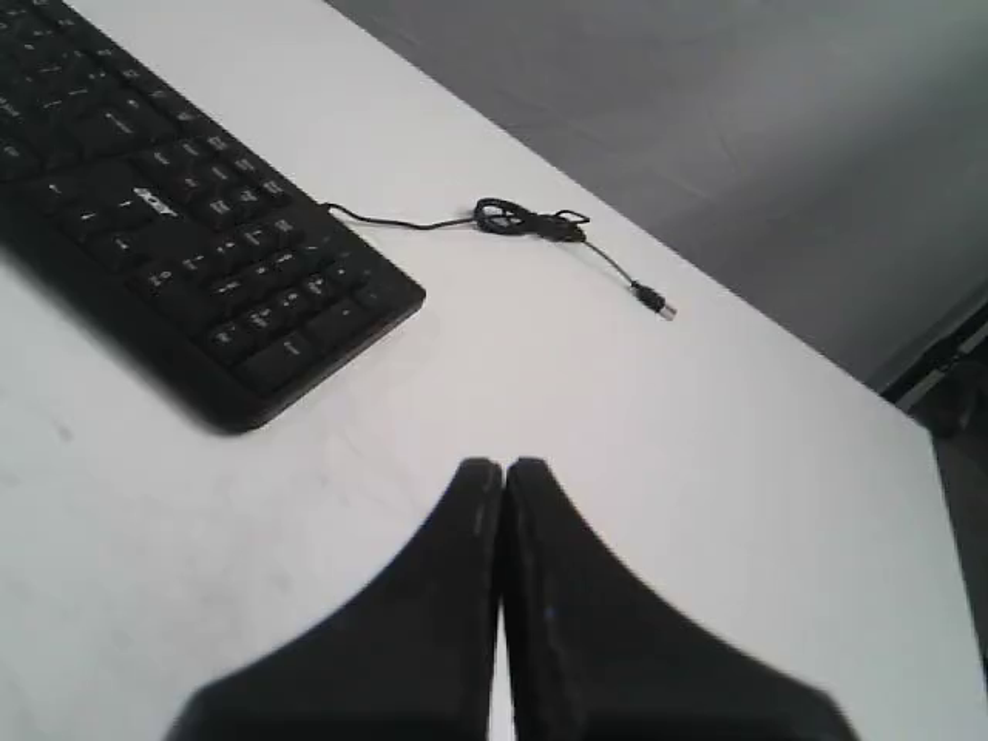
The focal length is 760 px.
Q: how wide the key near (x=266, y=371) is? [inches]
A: 0.7 in or so.
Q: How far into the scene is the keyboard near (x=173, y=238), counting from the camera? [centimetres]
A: It's about 34.1 cm away.
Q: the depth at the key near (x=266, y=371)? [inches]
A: It's 12.4 in away.
